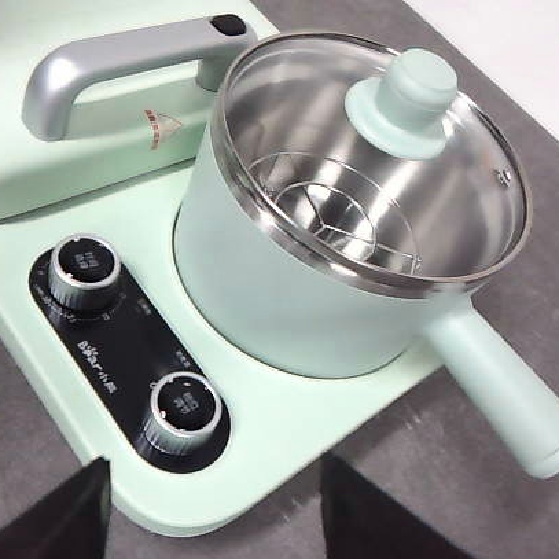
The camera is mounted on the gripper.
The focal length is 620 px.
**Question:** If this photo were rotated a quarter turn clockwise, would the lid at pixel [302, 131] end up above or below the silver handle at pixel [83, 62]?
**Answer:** below

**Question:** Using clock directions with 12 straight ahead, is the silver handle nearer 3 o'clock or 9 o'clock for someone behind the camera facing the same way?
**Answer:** 9 o'clock

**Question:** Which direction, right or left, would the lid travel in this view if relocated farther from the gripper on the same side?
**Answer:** right

